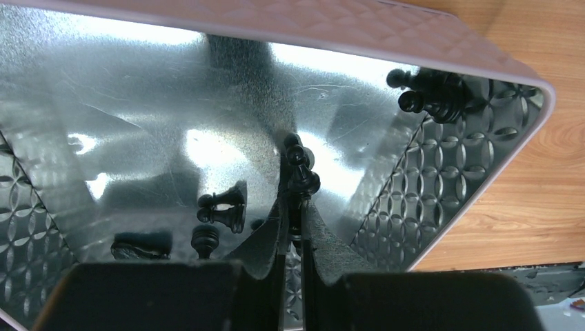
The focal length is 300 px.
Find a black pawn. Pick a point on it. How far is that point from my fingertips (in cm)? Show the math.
Where the fingertips would meet: at (295, 203), depth ≈ 14.9 cm
Black pawn: at (205, 234), depth ≈ 17.2 cm
Forward = object depth - fingertip depth = 17.2 - 14.9 = 2.3 cm
Right of the fingertips ≈ -5.2 cm
Down from the fingertips ≈ 2.0 cm
Distance = sqrt(forward^2 + right^2 + down^2) = sqrt(2.3^2 + (-5.2)^2 + 2.0^2) = 6.0 cm
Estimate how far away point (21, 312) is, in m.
0.127
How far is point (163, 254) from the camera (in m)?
0.177
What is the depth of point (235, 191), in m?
0.156
